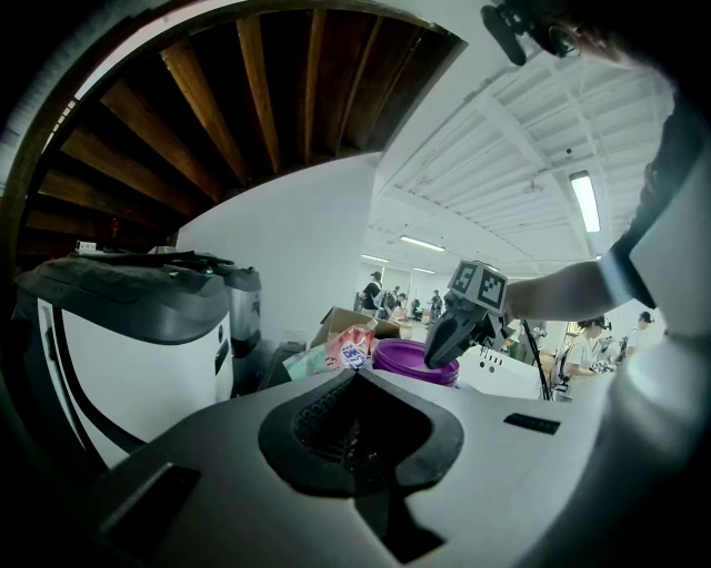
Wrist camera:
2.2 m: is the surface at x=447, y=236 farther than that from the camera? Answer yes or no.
yes

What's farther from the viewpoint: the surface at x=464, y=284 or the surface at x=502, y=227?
the surface at x=502, y=227

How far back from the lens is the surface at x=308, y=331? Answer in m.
1.48 m

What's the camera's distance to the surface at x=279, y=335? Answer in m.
1.40 m

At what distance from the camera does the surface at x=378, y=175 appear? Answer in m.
1.70 m

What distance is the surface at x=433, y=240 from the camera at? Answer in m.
3.76 m

